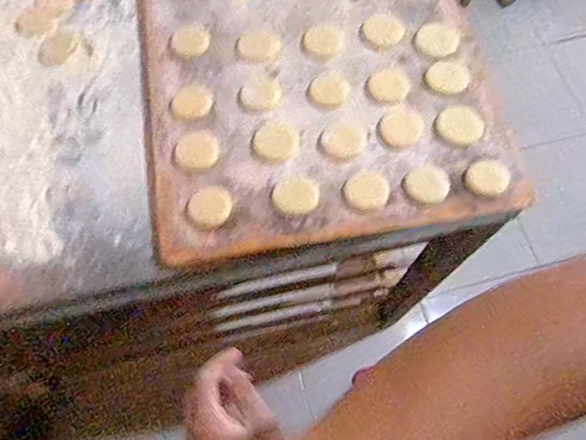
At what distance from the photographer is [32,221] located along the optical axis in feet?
1.89

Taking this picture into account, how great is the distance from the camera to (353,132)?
23.25 inches

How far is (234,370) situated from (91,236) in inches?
10.25

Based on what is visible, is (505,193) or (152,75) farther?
(152,75)

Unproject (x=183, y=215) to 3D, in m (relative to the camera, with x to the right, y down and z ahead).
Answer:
(-0.127, -0.006, 0.560)

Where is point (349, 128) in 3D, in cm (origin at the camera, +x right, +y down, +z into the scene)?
(6.9, -11.2, 59.3)

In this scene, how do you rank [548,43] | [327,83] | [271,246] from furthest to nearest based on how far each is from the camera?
[548,43] > [327,83] > [271,246]

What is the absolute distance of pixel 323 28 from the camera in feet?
2.16

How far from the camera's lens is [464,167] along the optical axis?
57.2cm

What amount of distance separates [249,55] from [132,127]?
18.1 cm

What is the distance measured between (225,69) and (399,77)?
0.23m

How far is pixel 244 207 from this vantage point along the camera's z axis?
1.848 ft

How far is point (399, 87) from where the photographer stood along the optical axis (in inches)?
24.16

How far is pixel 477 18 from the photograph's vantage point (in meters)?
2.04

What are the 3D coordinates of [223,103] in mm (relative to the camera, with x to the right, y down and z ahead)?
(-87, -147, 611)

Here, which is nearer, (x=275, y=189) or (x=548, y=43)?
(x=275, y=189)

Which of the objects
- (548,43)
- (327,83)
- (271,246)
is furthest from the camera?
(548,43)

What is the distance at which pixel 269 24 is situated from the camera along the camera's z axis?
0.66 m

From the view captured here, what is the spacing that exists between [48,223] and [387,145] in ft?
1.37

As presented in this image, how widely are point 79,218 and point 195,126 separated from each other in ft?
0.59

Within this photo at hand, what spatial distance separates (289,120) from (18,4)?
45.1 cm

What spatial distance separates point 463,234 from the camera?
0.55 metres

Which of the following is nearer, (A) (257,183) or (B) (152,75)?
(A) (257,183)
